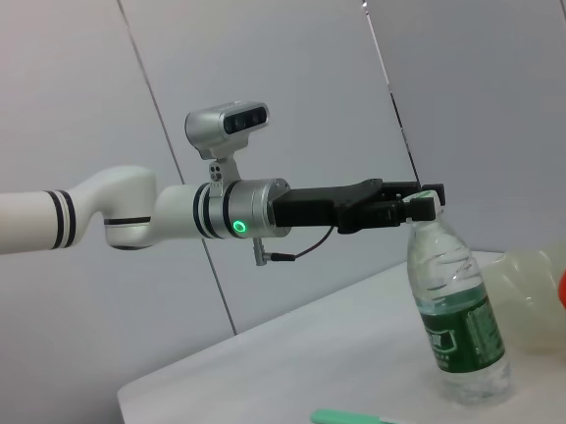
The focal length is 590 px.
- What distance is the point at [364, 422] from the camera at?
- ~0.523 m.
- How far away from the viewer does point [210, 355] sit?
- ~0.878 m.
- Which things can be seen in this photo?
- The photo shows a white robot arm with a black gripper and a mounted camera, a clear plastic bottle with a green label, a teal-handled object, a translucent whitish object and part of something red.
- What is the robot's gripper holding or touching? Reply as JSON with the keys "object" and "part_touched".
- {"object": "plastic bottle", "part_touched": "top"}
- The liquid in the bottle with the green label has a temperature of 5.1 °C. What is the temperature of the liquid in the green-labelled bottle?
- The liquid in the bottle is at 5.1 °C.
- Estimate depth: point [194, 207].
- ~0.598 m.
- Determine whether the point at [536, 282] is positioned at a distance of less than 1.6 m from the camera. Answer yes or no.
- Yes.
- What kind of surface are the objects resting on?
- The objects are resting on a plain white tabletop.
